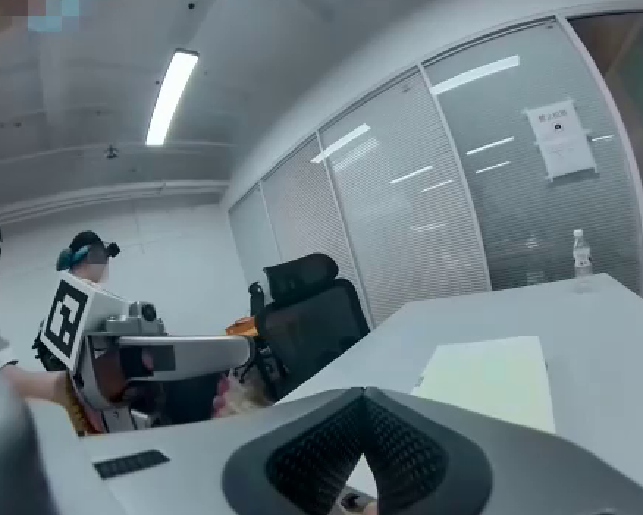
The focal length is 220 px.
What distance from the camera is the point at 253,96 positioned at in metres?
2.730

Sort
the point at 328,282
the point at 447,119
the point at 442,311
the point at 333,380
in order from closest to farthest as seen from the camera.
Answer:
the point at 333,380 → the point at 442,311 → the point at 328,282 → the point at 447,119

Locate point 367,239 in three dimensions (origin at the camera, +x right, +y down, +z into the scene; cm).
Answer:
(38.0, -15.1, 183.2)

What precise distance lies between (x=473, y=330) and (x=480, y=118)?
1351mm

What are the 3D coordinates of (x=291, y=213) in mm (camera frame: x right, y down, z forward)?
(-332, -481, 2478)

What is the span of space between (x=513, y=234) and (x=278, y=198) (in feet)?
7.637

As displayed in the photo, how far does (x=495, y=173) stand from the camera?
108.3cm

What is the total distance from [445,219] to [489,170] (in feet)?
1.398

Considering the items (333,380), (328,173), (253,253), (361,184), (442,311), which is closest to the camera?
(333,380)

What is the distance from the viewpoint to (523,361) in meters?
0.262

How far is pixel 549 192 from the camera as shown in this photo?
2.835ft

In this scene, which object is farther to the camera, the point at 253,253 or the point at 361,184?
the point at 253,253

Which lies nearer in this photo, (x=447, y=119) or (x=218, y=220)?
(x=447, y=119)

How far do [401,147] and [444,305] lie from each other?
1.208 m

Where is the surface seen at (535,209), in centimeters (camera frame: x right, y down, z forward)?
(122.2, -33.4, 94.1)

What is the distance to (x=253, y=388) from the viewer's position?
7.425ft

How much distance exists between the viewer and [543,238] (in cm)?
91.8

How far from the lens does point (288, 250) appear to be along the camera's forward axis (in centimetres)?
261.4

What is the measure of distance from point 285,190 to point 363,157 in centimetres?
104.4

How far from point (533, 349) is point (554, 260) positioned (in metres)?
1.153

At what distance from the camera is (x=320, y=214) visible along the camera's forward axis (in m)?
2.168

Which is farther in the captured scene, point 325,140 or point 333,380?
point 325,140

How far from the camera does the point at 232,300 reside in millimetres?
3385
